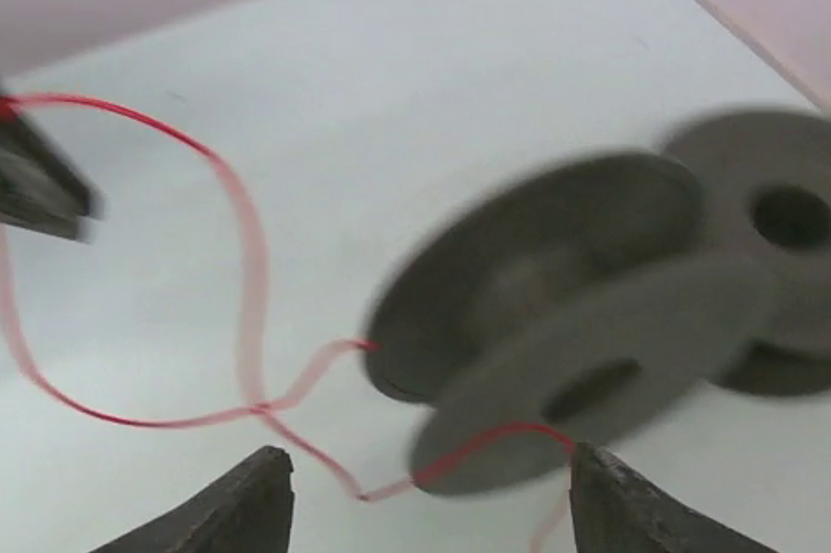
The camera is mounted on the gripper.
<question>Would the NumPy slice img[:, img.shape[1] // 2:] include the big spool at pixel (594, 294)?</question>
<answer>yes</answer>
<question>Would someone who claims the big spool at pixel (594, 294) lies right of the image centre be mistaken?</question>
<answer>no</answer>
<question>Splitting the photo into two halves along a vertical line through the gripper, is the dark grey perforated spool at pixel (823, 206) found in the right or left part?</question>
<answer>right</answer>
